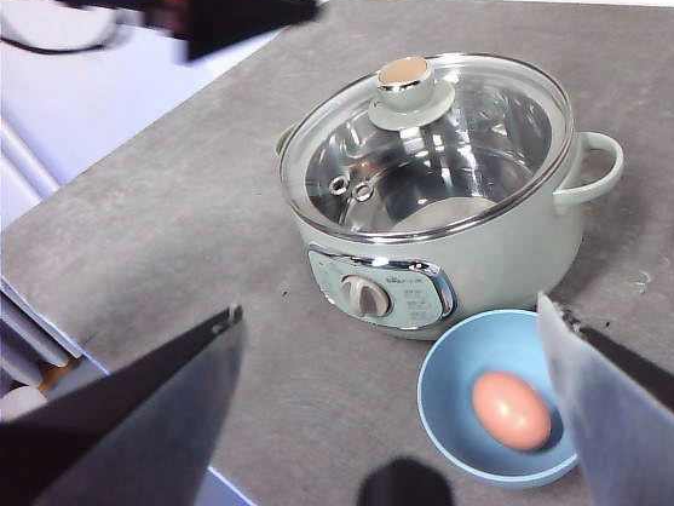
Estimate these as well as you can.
Q: The plate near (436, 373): how far above or below the gripper axis, as the wrist camera sees it?
A) up 17.1 cm
B) down 17.1 cm
A: B
Q: Robot, is the egg under 50 cm from your finger tips?
A) Yes
B) No
A: A
Q: The plate: still ahead of the fingertips after they advance 9.9 cm in the direction they face?
A) Yes
B) No
A: A
Q: How far do I need to slide sideways to line up with the plate?
A) right 2.8 cm
B) left 2.8 cm
A: A
